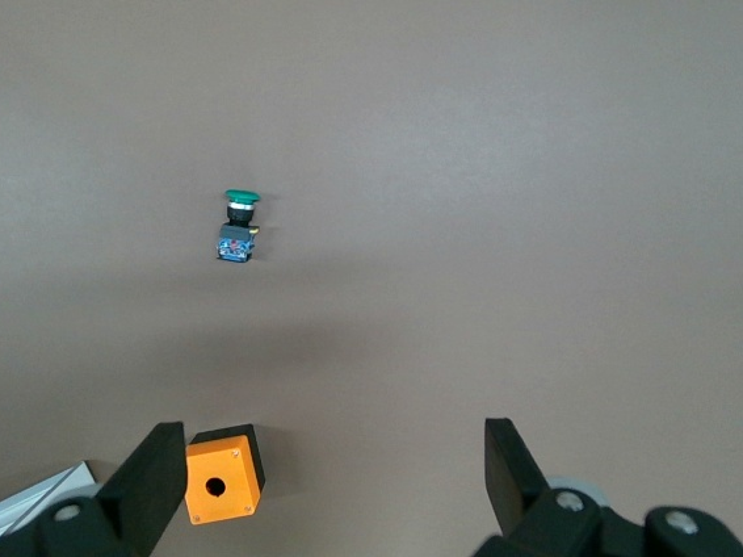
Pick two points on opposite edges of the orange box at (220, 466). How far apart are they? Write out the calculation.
Real span: about 9.6 cm
Edge pixels: (214, 431), (230, 518)
Span in the image = sqrt((230 - 214)^2 + (518 - 431)^2) = 88 px
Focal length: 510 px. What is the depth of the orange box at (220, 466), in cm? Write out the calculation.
Depth = focal length * real span / span in the image = 510 * 9.6 / 88 = 55.6 cm
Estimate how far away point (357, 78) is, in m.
0.575
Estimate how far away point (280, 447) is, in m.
0.615
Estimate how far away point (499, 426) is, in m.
0.142
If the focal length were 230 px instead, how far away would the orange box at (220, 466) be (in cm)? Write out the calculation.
Depth = focal length * real span / span in the image = 230 * 9.6 / 88 = 25.1 cm
